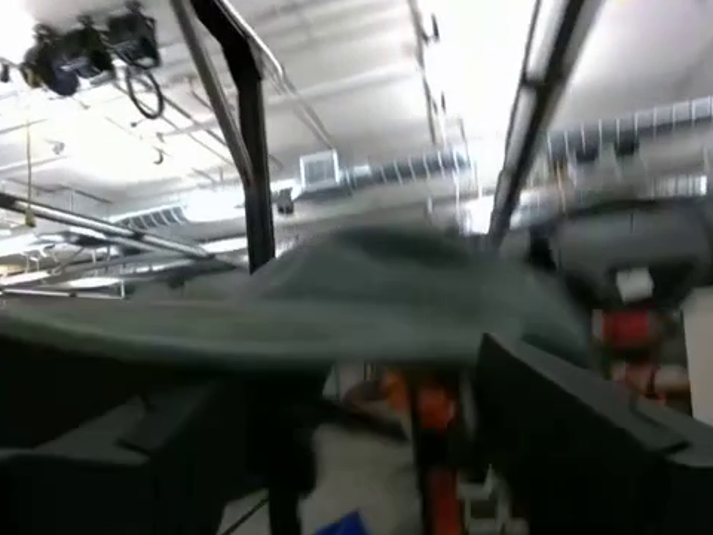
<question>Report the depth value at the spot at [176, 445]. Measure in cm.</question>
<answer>6.2 cm</answer>
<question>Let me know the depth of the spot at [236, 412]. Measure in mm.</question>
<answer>87 mm</answer>
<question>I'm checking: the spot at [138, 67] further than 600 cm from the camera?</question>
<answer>nope</answer>
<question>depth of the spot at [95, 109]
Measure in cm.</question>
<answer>317.6 cm</answer>
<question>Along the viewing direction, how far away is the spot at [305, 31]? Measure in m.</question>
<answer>2.906 m</answer>
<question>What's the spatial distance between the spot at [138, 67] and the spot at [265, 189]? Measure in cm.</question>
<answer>231.0 cm</answer>
